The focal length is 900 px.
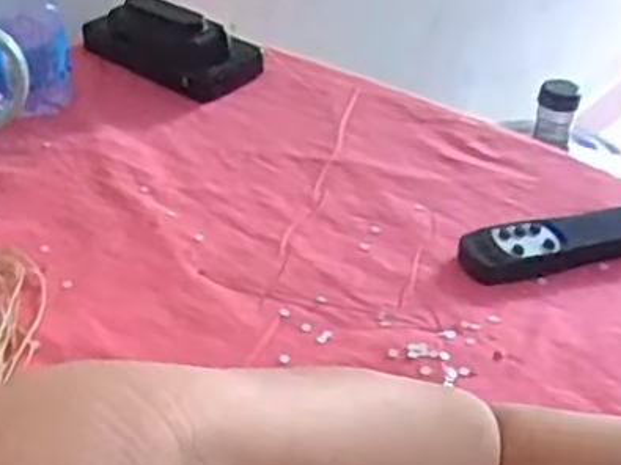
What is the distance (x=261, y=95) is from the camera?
28.27 inches

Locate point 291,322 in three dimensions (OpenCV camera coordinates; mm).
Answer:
(-11, 50, 498)

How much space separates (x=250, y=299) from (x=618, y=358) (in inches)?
7.71

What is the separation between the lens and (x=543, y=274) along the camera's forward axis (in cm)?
54.1

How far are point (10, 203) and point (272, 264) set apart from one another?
182 mm

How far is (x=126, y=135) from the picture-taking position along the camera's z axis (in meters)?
0.647

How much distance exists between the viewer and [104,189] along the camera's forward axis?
0.592 metres

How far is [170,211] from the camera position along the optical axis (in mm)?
574

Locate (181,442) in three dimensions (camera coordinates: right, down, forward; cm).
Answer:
(-2.7, 4.4, 18.8)

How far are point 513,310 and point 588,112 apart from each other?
7.650 feet

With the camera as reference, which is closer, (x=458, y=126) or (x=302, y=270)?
(x=302, y=270)

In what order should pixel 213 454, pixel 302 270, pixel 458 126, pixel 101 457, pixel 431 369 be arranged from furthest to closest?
pixel 458 126 > pixel 302 270 > pixel 431 369 > pixel 213 454 > pixel 101 457

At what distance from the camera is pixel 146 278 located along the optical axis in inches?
20.65

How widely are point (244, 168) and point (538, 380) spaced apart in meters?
0.256

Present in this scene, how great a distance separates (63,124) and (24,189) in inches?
3.42

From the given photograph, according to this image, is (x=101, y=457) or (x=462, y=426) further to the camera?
(x=462, y=426)

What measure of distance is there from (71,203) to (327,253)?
0.172 metres

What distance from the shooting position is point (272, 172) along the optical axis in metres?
0.620

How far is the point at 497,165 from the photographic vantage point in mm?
639

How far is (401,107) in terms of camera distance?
70.2 centimetres

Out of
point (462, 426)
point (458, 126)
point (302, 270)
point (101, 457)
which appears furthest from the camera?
point (458, 126)

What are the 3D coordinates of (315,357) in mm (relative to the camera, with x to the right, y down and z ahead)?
(2, 66, 481)

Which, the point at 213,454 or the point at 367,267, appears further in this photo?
the point at 367,267
